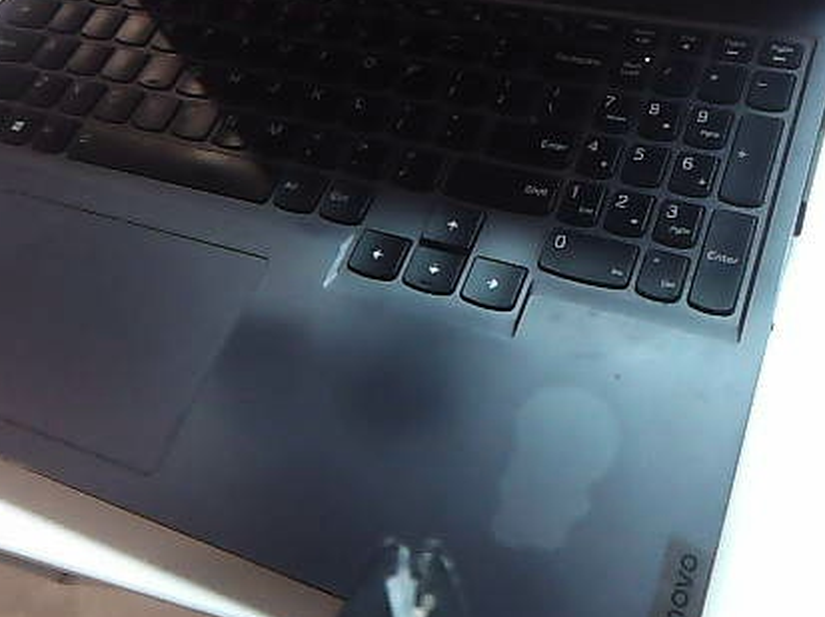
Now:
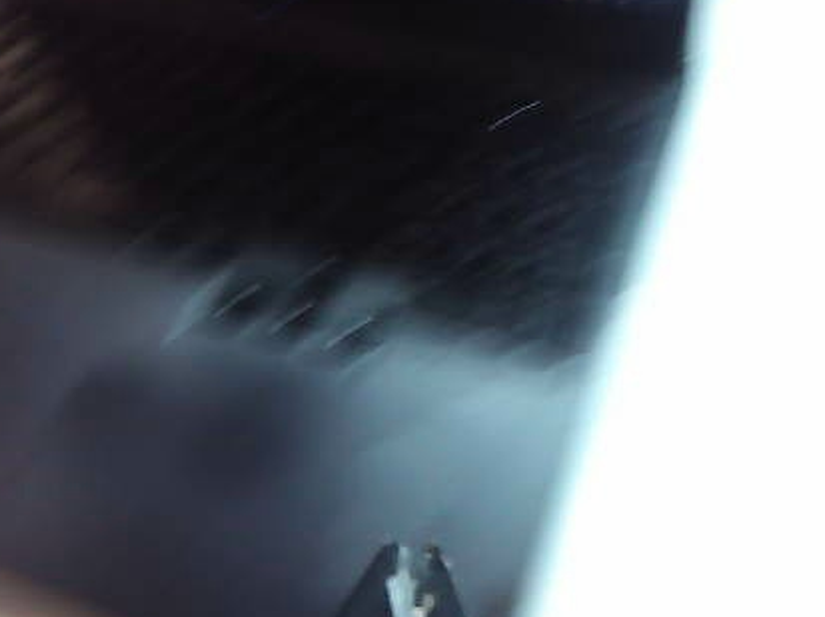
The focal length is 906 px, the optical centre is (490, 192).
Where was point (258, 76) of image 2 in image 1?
[380, 31]
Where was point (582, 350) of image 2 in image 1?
[750, 303]
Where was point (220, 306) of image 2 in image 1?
[361, 263]
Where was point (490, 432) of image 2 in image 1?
[655, 386]
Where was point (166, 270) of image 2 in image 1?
[303, 229]
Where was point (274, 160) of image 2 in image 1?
[404, 115]
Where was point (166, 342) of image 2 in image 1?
[309, 301]
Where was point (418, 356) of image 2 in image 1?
[570, 309]
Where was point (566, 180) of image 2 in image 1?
[715, 120]
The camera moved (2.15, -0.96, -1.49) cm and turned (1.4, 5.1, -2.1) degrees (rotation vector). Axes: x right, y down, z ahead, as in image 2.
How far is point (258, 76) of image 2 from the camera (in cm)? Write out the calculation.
In image 1: (380, 31)
Lens distortion: small
Without the rotation = (380, 31) rotated by (-1.4, -5.1, 2.1) degrees = (303, 46)
Parallax in x = 303 - 258 = 45 px
Pixels from centre = 303 - 490 = -187 px
Depth = (focal length * move right - pixels from centre * move ahead) / parallax = (906 * 2.15 - (-187) * (-1.49)) / 45 = (1947.9 - 278.63) / 45 = 1669.27 / 45 = 37.1 cm
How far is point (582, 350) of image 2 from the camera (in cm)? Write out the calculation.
In image 1: (750, 303)
Lens distortion: small
Without the rotation = (750, 303) rotated by (-1.4, -5.1, 2.1) degrees = (661, 331)
Parallax in x = 661 - 582 = 79 px
Pixels from centre = 661 - 490 = 171 px
Depth = (focal length * move right - pixels from centre * move ahead) / parallax = (906 * 2.15 - 171 * (-1.49)) / 79 = (1947.9 - (-254.79)) / 79 = 2202.69 / 79 = 27.9 cm
